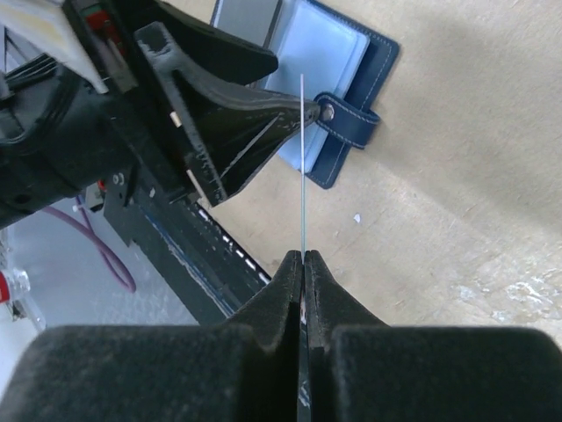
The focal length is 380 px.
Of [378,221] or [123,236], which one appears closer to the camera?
[378,221]

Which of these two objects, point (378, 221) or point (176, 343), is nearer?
point (176, 343)

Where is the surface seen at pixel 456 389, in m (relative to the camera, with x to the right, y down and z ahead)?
(0.014, 0.015, 0.030)

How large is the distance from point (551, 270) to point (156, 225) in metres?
0.36

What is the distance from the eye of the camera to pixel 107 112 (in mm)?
151

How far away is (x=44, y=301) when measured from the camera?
0.75 m

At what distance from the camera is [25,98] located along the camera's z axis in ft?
0.53

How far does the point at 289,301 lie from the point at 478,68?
0.558 ft

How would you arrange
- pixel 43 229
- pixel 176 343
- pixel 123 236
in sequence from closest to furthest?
pixel 176 343, pixel 123 236, pixel 43 229

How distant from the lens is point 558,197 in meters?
0.18

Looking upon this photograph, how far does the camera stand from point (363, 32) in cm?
21.9

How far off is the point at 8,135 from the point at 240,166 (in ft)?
0.34

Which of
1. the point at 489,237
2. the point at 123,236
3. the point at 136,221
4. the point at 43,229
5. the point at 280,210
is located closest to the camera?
the point at 489,237

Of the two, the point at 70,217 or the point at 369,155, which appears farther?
the point at 70,217

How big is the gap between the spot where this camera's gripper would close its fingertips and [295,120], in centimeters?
9.9

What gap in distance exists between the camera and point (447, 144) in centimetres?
20.8

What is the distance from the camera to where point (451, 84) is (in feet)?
0.66

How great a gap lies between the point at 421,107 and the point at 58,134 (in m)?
0.18

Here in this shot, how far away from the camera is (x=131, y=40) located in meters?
0.16

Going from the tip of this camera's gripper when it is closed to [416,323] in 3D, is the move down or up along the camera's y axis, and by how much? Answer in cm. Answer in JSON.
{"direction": "down", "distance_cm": 5.5}

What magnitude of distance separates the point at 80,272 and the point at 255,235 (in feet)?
1.30

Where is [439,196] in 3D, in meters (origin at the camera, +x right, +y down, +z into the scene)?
(0.092, -0.008, 0.216)

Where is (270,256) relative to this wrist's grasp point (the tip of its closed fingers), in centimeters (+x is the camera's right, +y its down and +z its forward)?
(-1.8, 2.0, 17.3)

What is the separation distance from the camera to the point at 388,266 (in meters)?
0.25

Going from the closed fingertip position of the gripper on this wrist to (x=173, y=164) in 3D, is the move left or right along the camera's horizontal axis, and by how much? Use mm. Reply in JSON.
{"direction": "left", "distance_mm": 60}

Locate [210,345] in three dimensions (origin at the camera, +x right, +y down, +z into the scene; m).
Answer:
(-0.006, 0.012, 0.034)

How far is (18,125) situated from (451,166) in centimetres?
20.7
